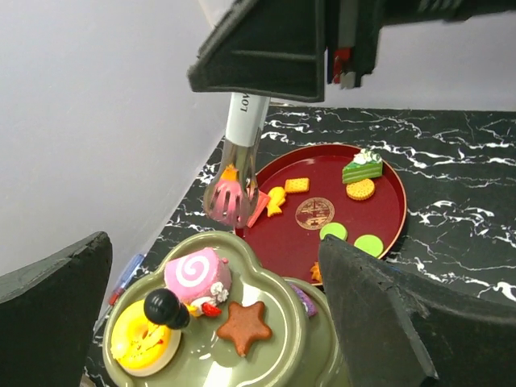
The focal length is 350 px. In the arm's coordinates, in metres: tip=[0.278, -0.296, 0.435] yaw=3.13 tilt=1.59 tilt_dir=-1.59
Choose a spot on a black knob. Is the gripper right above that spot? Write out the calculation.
Black knob: pixel (164, 310)
Going straight down, the gripper lands at: (304, 354)
Offset right in the image ≈ -0.092 m
Offset up in the image ≈ 0.028 m
Image right, in the arm's axes = (cos(yaw), sin(yaw)) = (cos(3.13), sin(3.13)) = (-1.000, 0.012)
Image up, in the arm's axes = (-sin(yaw), cos(yaw)) = (-0.012, -1.000)
Move = offset right · image right + offset up · image up = -0.092 · (-1.000, 0.012) + 0.028 · (-0.012, -1.000) = (0.092, -0.029) m
New position = tip + move = (0.278, -0.296) + (0.092, -0.029) = (0.370, -0.325) m
Distance to move = √(0.092² + (-0.029)²) = 0.096 m
Lined up (within 0.02 m)? 0.096 ≥ 0.02, so no
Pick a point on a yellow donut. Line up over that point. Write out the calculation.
Yellow donut: pixel (143, 343)
Going straight down, the gripper lands at: (304, 354)
Offset right in the image ≈ -0.138 m
Offset up in the image ≈ 0.020 m
Image right, in the arm's axes = (cos(yaw), sin(yaw)) = (cos(3.13), sin(3.13)) = (-1.000, 0.012)
Image up, in the arm's axes = (-sin(yaw), cos(yaw)) = (-0.012, -1.000)
Move = offset right · image right + offset up · image up = -0.138 · (-1.000, 0.012) + 0.020 · (-0.012, -1.000) = (0.138, -0.022) m
New position = tip + move = (0.278, -0.296) + (0.138, -0.022) = (0.416, -0.318) m
Distance to move = √(0.138² + (-0.022)²) = 0.140 m
Lined up before the move (within 0.02 m)? 0.140 ≥ 0.02, so no
